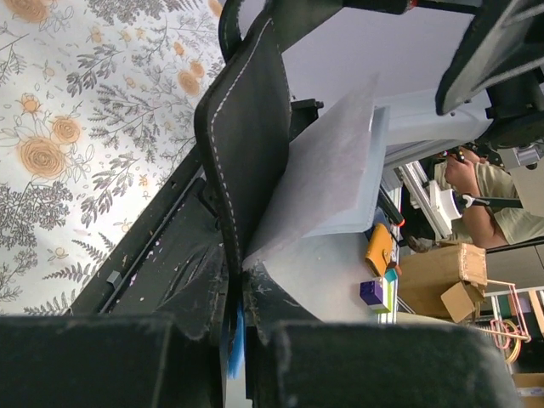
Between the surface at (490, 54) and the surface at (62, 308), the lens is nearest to the surface at (490, 54).
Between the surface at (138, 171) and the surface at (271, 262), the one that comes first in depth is the surface at (138, 171).
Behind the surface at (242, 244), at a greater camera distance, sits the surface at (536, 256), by 431.9 centimeters.
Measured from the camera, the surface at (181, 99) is 50.5 centimeters away.
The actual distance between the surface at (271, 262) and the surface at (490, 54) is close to 44.3 centimeters.
